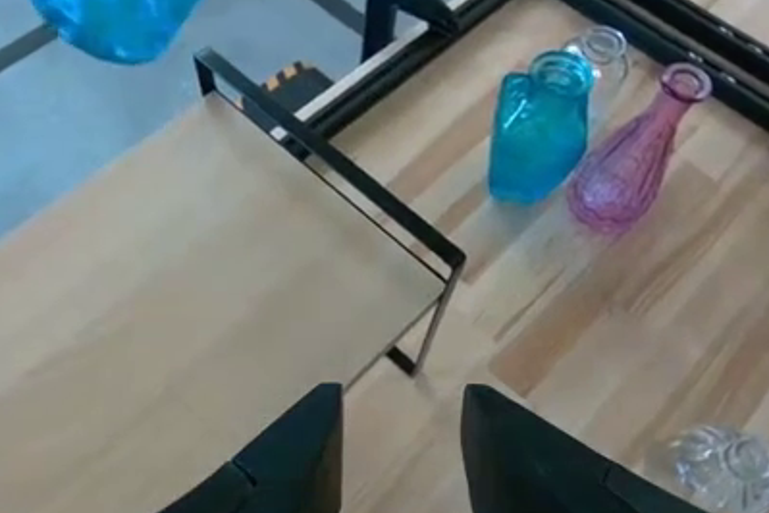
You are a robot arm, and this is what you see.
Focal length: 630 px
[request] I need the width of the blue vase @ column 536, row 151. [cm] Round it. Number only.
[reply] 7
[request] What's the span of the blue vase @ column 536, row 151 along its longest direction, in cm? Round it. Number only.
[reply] 12
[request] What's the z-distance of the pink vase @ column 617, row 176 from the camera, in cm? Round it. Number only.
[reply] 49
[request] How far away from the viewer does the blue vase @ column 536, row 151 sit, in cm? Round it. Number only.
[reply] 47
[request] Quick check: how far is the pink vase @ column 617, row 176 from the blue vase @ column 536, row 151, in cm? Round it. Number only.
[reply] 7
